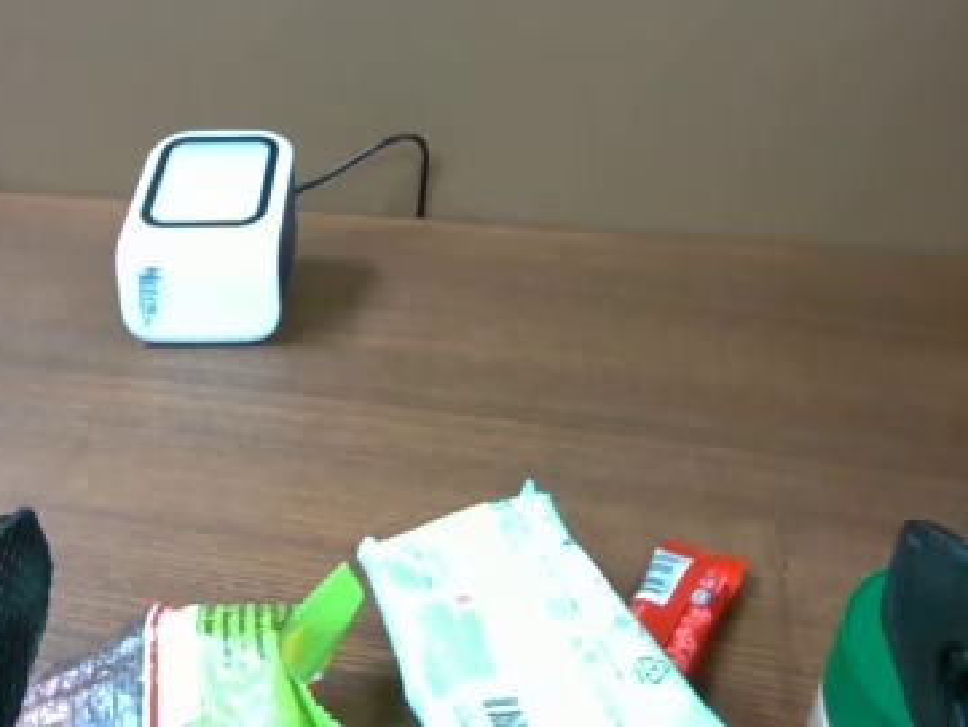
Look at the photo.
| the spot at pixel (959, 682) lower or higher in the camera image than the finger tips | lower |
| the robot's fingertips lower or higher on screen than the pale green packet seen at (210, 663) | higher |
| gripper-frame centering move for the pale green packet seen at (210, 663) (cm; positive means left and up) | 7.3, -13.8 |
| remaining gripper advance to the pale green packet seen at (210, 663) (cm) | 10.0 |
